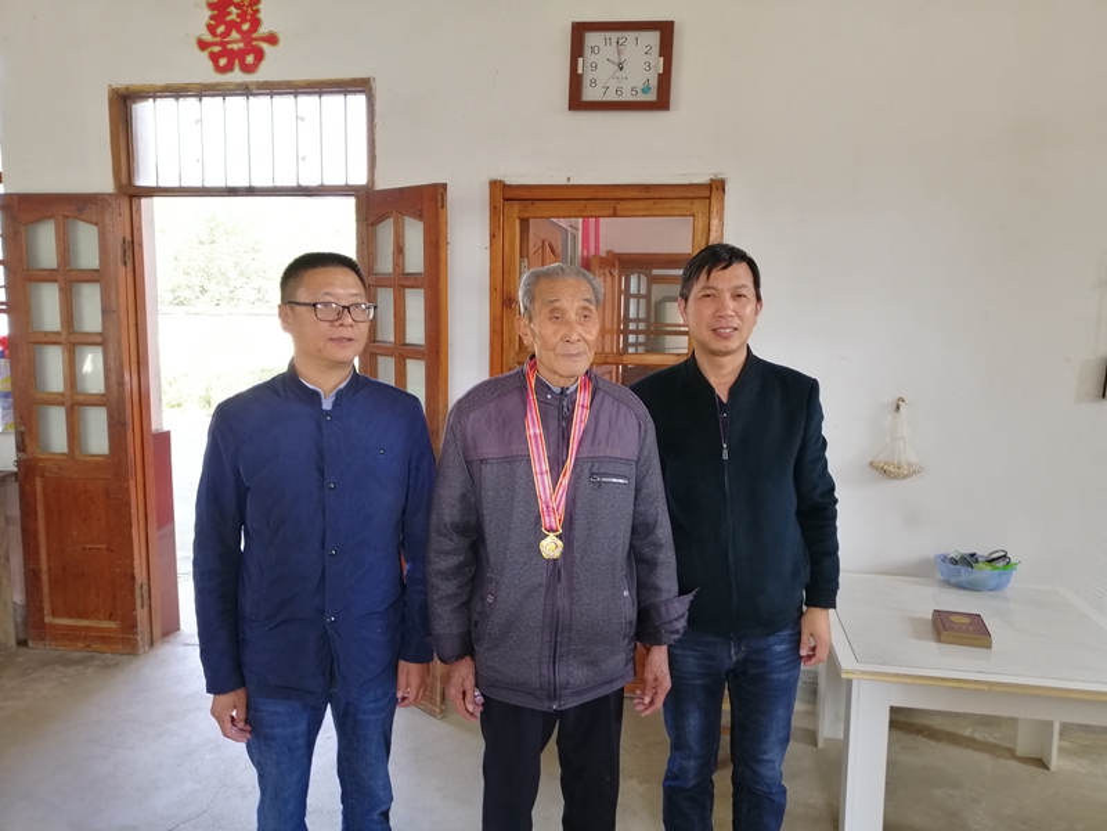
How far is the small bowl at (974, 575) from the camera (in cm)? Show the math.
Endpoints: (934, 559), (1013, 573)
Real span ≈ 29.1 cm
Apparent span = √((1013 - 934)² + (573 - 559)²) = 80 px
Focal length ≈ 830 px
Depth = focal length · real span / apparent span = 830 · 29.1 / 80 = 301.9 cm
